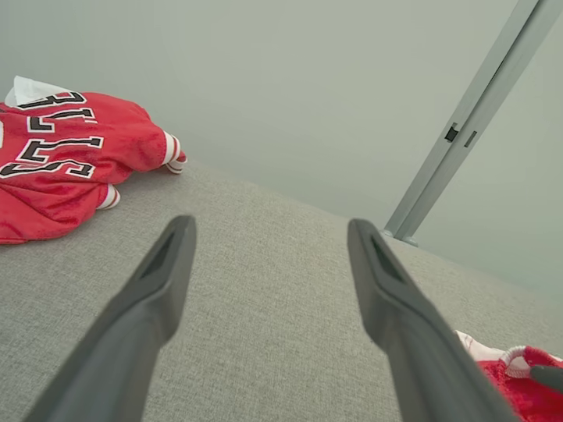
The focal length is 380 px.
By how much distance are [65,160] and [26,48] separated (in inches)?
17.80

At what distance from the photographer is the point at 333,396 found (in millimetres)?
249

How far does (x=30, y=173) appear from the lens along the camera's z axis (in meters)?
0.258

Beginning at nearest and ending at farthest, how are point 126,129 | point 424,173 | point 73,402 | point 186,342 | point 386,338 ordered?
1. point 73,402
2. point 386,338
3. point 186,342
4. point 126,129
5. point 424,173

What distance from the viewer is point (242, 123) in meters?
0.667

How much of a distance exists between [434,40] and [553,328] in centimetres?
44.7

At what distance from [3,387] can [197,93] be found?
53.9cm

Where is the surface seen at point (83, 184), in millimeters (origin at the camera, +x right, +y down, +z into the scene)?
(-152, -20, 283)

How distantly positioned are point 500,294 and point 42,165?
0.494m

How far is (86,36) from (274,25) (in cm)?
29.9

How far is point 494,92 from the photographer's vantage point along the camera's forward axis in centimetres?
66.1

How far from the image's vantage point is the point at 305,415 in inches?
9.09

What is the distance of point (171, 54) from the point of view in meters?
0.600

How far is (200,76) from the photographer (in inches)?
24.47

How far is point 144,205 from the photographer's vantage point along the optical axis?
1.117 feet

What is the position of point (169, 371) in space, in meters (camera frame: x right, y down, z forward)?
(-0.066, 0.095, 0.219)

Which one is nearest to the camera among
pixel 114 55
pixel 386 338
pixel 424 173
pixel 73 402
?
pixel 73 402

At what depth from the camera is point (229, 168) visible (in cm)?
70.7

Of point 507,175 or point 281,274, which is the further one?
point 507,175

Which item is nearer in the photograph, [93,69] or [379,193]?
[93,69]

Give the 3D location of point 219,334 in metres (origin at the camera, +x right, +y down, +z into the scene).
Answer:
(-0.041, 0.083, 0.254)

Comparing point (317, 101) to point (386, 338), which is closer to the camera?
point (386, 338)

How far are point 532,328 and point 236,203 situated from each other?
347 millimetres
